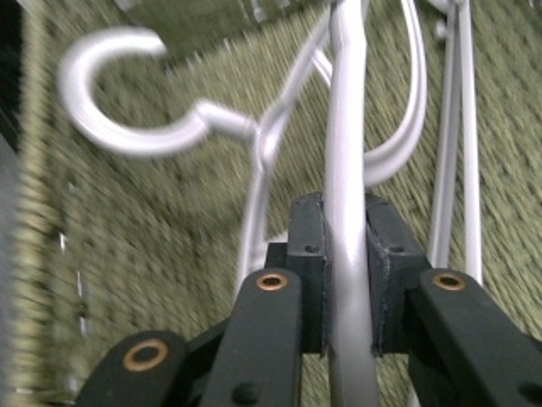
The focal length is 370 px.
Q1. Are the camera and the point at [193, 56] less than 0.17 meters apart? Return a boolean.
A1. False

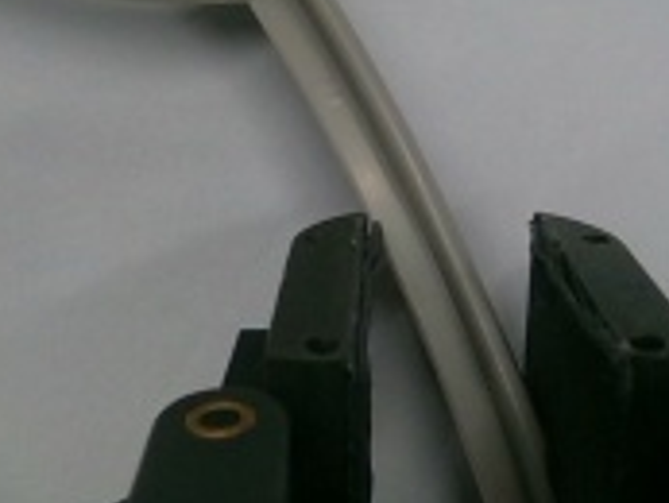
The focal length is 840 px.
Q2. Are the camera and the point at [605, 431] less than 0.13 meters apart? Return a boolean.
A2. True

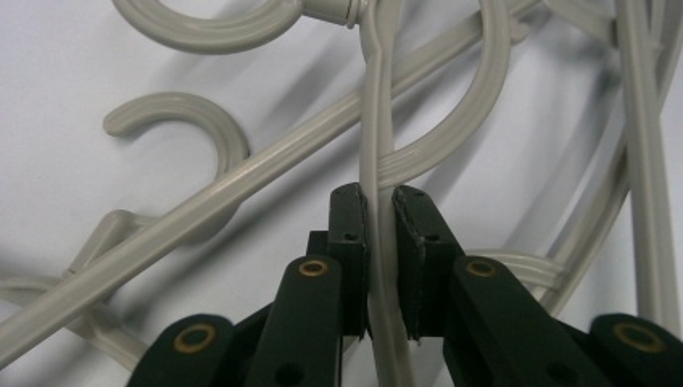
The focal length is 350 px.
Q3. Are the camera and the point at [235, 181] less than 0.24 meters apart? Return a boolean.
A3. True

